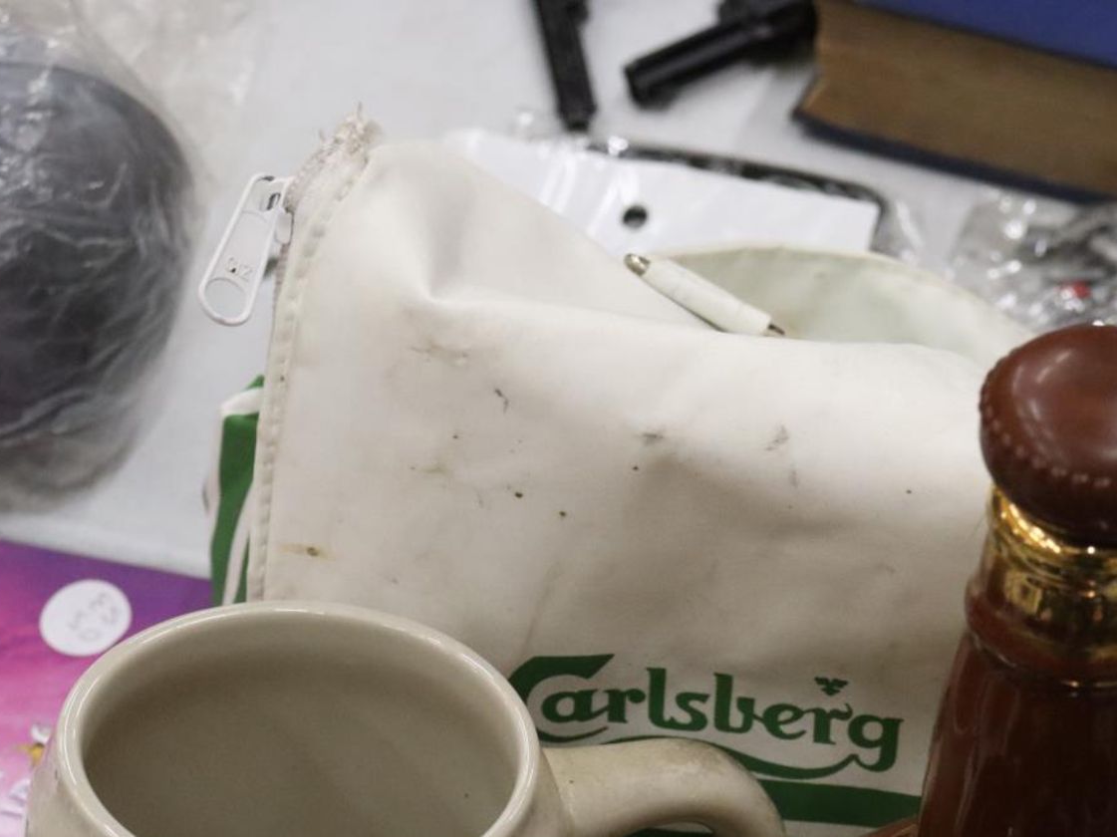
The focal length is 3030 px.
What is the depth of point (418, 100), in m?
0.955
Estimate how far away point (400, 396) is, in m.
0.611
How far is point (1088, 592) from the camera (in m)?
0.462
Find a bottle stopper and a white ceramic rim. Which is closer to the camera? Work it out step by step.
Bottle stopper: pixel (1105, 432), depth ~ 45.1 cm
White ceramic rim: pixel (292, 614), depth ~ 56.6 cm
Comparison: 45.1 < 56.6
Closer to the camera: bottle stopper
